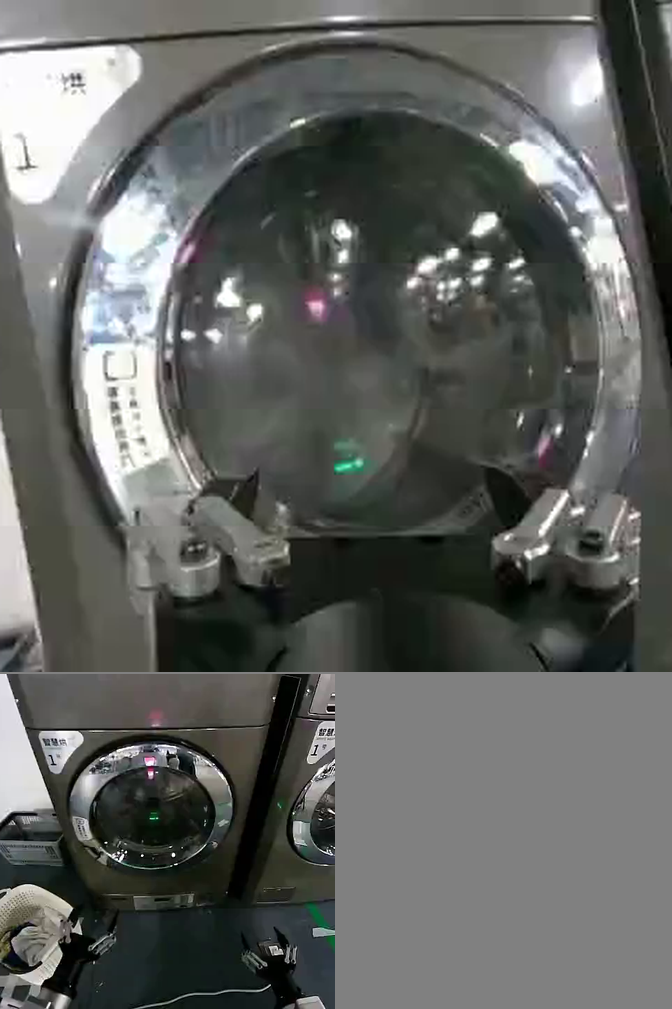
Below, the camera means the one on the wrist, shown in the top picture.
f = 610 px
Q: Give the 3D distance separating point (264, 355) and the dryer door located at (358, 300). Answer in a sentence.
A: Measured point to point, point (264, 355) and the dryer door located at (358, 300) are 10.7 centimeters apart.
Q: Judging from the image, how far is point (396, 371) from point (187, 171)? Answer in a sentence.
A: A straight line from point (396, 371) to point (187, 171) would be 26.9 centimeters long.
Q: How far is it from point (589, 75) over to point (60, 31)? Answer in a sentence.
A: The distance separating point (589, 75) and point (60, 31) is roughly 53.6 centimeters.
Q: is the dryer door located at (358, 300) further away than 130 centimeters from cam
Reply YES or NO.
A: NO.
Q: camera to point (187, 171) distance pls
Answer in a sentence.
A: The distance from the camera to point (187, 171) is 52.1 centimeters.
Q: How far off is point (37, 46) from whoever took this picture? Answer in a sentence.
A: Measured from the camera, point (37, 46) is 50.9 centimeters away.
